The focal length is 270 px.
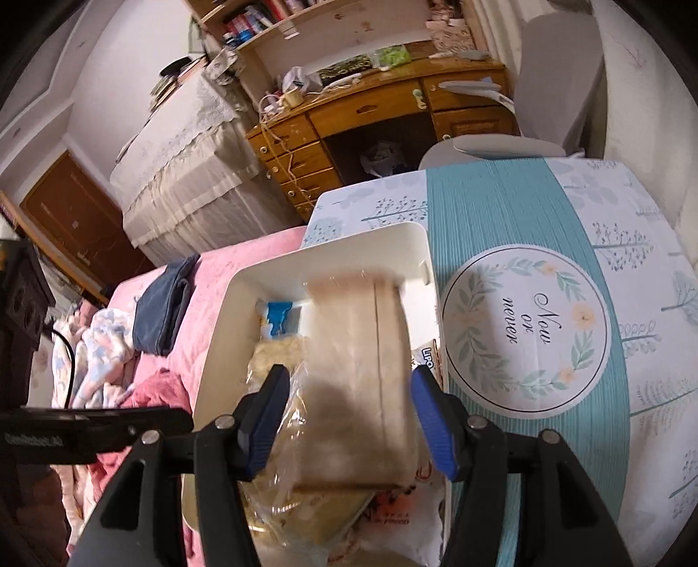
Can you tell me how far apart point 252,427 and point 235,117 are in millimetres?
1481

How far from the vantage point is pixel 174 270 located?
32.53 inches

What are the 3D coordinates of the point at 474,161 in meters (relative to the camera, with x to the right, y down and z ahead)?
(0.222, -0.249, 0.393)

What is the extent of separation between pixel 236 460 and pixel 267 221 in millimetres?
1468

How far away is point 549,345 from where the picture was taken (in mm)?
210

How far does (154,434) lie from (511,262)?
0.34m

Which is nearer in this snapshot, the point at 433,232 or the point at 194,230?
the point at 433,232

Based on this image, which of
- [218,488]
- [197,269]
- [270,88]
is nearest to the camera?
[218,488]

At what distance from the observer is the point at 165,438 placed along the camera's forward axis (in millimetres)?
66

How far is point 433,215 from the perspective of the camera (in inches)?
14.22

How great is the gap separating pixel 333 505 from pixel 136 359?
1027 millimetres

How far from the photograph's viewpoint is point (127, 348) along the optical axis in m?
0.74

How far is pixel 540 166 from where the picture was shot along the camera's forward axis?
1.080 ft

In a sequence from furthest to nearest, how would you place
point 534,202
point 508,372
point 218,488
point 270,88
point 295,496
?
point 270,88, point 534,202, point 508,372, point 295,496, point 218,488

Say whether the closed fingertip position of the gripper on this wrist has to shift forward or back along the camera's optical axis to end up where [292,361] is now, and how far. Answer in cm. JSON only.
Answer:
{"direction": "forward", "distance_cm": 13.1}

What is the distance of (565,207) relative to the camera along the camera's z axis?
0.27 metres

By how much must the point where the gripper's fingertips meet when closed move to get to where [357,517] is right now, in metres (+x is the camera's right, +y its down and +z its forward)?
(0.004, 0.115, 0.012)

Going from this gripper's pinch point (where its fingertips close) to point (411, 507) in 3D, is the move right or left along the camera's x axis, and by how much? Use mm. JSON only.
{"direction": "right", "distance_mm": 41}

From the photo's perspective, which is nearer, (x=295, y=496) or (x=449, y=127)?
(x=295, y=496)

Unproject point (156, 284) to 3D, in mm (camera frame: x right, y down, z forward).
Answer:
(-732, -64, 816)

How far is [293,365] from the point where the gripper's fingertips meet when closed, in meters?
0.14

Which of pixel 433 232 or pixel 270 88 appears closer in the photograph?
pixel 433 232

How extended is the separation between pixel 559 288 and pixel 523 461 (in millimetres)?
256

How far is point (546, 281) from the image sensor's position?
243mm

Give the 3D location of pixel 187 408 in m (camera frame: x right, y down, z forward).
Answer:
(-0.392, 0.258, 0.520)

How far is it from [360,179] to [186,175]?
3.219 feet

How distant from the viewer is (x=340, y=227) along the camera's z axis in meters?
0.43
